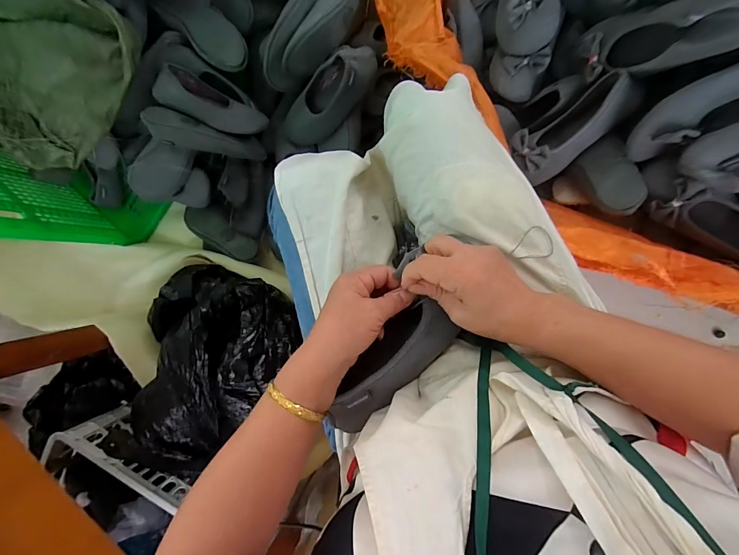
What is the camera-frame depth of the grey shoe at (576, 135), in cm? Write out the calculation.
Opposite edges: (518, 166), (639, 84)
Physical size across the view ≈ 24.0 cm
Size in pixels = √((639 - 518)² + (166 - 84)²) = 146 px
Focal length ≈ 350 px
Depth = focal length · physical size / size in pixels = 350 · 24.0 / 146 = 57.5 cm
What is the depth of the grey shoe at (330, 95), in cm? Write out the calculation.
Opposite edges: (370, 47), (291, 141)
Physical size across the view ≈ 24.8 cm
Size in pixels = √((370 - 291)² + (141 - 47)²) = 123 px
Depth = focal length · physical size / size in pixels = 350 · 24.8 / 123 = 70.6 cm
